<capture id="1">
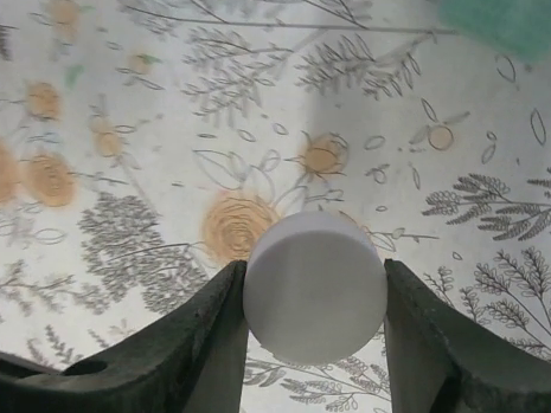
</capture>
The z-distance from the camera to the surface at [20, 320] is 12.0 in.
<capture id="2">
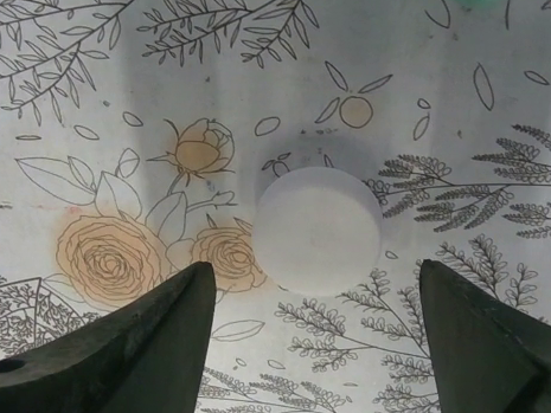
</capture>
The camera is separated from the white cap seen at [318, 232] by 5.9 in.
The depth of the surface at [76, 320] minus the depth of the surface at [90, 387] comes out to 4.8 in.
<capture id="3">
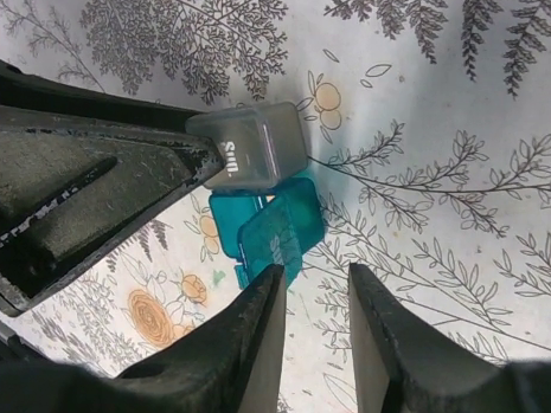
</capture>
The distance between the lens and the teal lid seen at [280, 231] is 7.0 in.
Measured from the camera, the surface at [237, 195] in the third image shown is 7.6 in away.
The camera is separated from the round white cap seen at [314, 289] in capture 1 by 5.2 in.
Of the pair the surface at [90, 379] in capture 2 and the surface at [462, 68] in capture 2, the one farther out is the surface at [462, 68] in capture 2.
